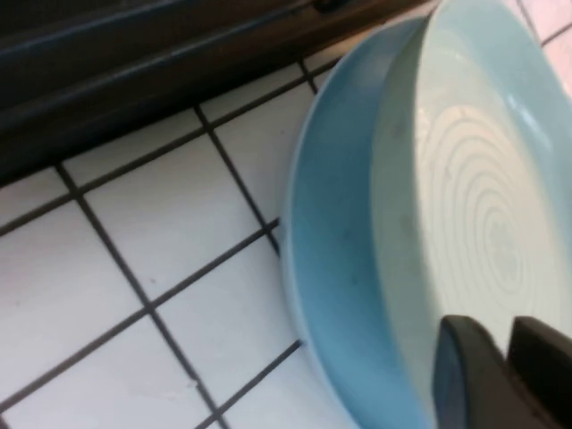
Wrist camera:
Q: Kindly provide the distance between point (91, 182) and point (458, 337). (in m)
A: approx. 0.156 metres
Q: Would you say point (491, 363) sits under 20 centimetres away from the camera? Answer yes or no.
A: yes
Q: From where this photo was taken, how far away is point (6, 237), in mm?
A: approx. 191 millimetres
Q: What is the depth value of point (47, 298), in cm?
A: approx. 19.5 centimetres
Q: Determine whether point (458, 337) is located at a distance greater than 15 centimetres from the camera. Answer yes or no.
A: no
